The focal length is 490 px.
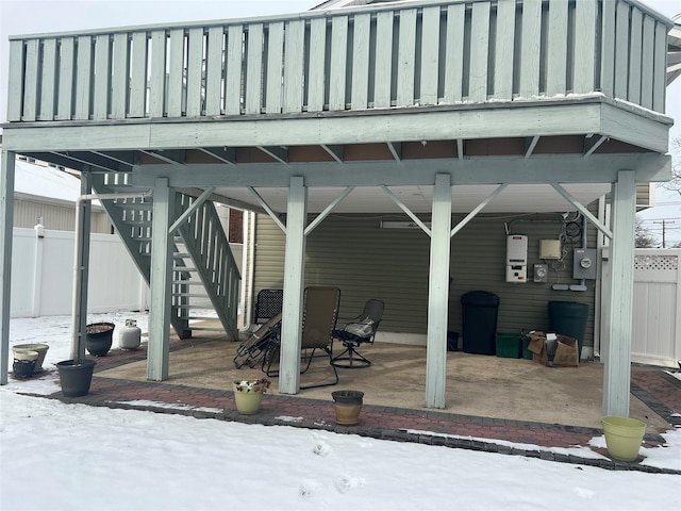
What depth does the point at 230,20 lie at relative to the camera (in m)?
4.52

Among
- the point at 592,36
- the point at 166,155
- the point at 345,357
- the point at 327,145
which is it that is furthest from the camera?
the point at 345,357

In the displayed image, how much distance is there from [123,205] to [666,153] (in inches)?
251

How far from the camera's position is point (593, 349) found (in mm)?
7719

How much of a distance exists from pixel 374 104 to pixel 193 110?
1.74m

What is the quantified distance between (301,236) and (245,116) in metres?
1.31

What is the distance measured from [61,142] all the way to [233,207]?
302cm

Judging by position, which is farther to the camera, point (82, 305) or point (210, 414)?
point (82, 305)

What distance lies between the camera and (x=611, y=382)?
4352 mm

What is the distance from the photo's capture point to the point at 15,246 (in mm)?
10055

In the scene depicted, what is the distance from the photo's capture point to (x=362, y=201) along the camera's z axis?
7.26 metres

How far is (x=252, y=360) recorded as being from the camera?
6582 mm

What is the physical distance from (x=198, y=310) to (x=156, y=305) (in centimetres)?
816

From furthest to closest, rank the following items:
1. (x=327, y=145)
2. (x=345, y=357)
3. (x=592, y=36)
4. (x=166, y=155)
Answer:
1. (x=345, y=357)
2. (x=166, y=155)
3. (x=327, y=145)
4. (x=592, y=36)

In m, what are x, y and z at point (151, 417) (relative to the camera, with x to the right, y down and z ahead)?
(-1.62, 1.40, 4.23)

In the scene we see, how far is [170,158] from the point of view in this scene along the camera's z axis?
5.36m

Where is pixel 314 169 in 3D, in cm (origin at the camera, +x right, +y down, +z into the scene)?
(-27, -90, 514)

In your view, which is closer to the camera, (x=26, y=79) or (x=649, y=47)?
(x=649, y=47)

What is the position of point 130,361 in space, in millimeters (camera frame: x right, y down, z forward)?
(-2798, 1410, 6551)

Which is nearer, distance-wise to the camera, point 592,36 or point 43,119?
point 592,36

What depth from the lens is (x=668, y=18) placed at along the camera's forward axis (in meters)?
4.17

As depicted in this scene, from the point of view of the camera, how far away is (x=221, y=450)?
354 cm

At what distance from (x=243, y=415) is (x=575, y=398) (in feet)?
11.4
